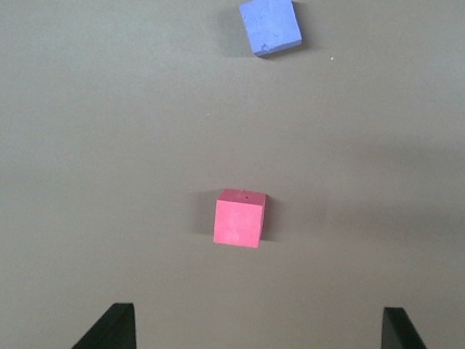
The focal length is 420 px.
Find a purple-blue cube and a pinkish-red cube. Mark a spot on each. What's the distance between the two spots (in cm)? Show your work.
Purple-blue cube: at (268, 16), depth ≈ 49.2 cm
Pinkish-red cube: at (240, 210), depth ≈ 54.0 cm
Offset across the image ≈ 23.5 cm
Depth offset = 54.0 − 49.2 = 4.8 cm
Distance = √(offset across the image² + depth offset²) = √(23.5² + 4.8²) = 24.0 cm
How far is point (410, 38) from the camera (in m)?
0.548
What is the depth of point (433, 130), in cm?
57.1
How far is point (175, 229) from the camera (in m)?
0.609
